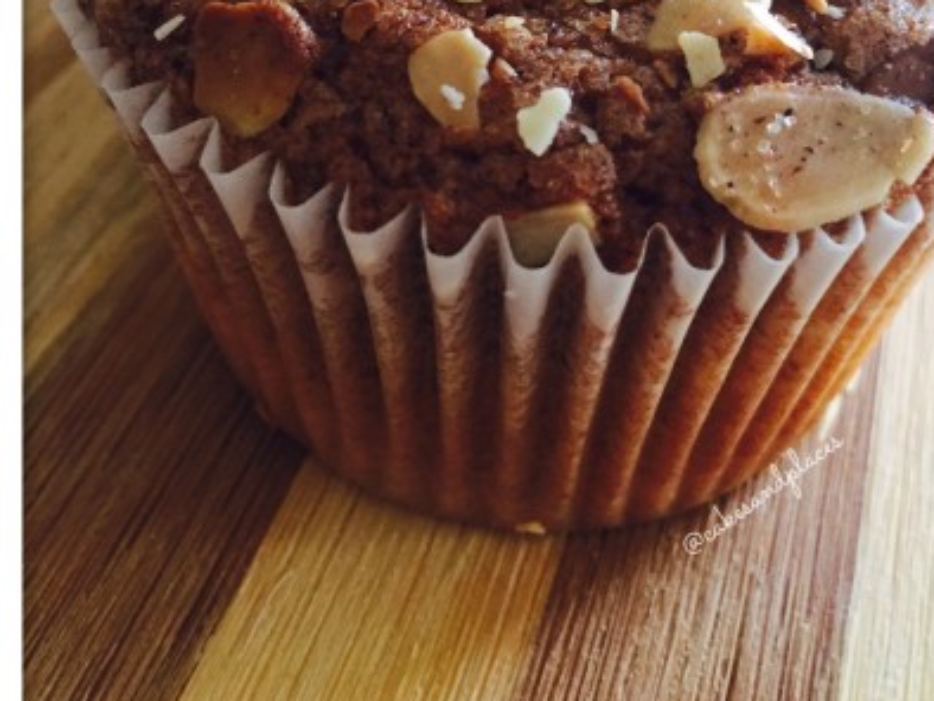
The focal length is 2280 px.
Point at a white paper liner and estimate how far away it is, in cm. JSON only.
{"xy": [508, 335], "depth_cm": 16.8}
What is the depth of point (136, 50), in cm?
16.9
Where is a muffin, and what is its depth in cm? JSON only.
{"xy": [555, 58], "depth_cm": 16.5}
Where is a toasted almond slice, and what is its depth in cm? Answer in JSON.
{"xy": [809, 152], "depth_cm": 16.2}
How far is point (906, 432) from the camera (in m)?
0.201
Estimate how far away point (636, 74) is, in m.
0.165
